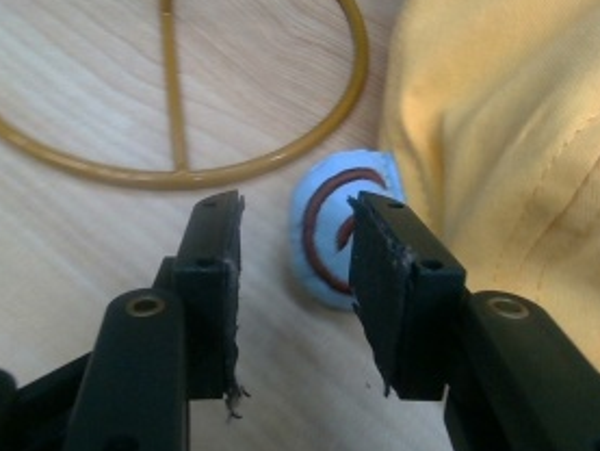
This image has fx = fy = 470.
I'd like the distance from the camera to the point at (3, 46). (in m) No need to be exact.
0.15 m
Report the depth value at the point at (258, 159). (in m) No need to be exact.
0.15 m
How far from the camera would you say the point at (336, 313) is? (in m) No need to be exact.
0.14 m
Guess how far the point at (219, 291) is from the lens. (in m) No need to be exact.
0.07 m
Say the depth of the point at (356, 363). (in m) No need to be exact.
0.13 m
